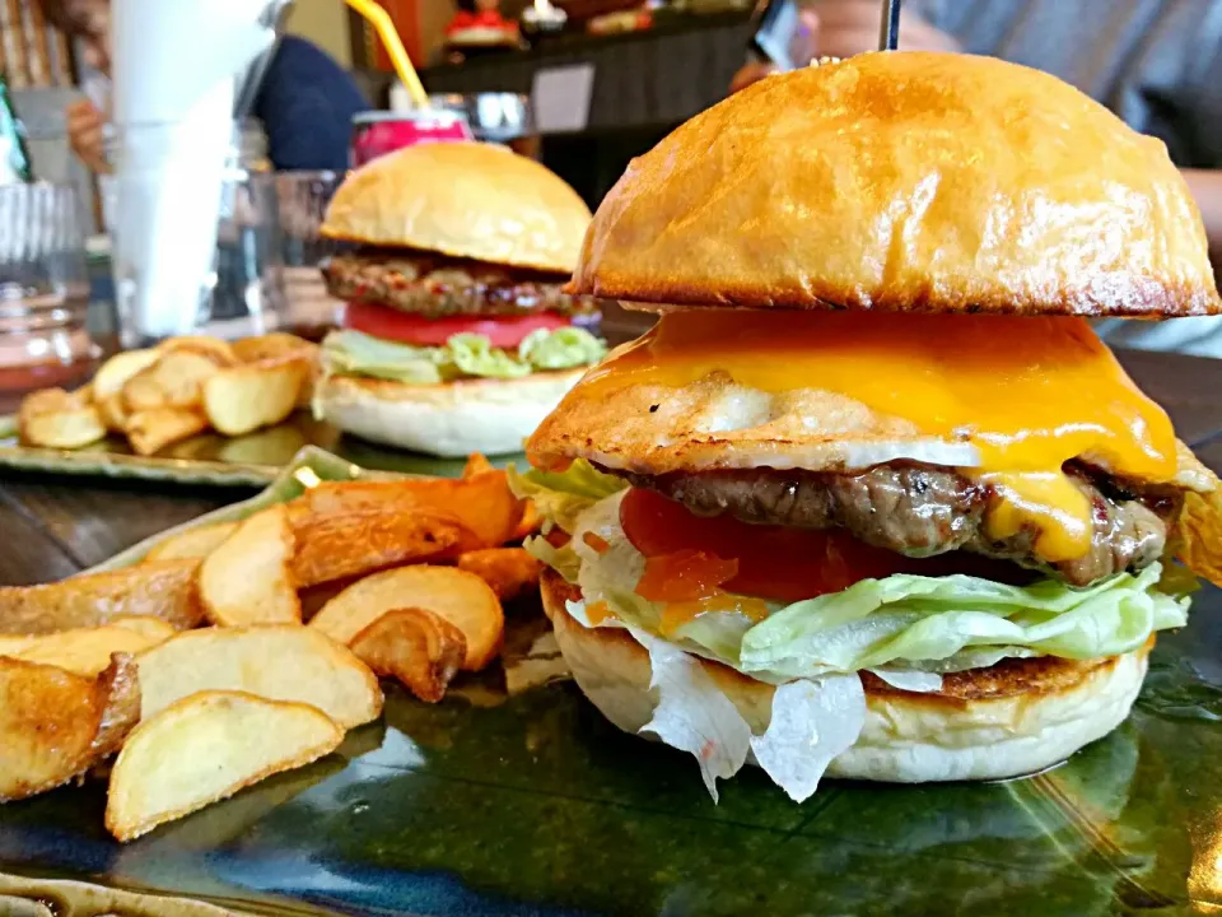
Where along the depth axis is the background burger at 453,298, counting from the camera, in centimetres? About 53.9 cm
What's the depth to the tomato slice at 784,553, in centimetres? About 30.7 cm
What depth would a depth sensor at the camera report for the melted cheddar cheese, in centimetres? About 28.5 cm
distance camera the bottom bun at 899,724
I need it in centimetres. About 29.3 cm
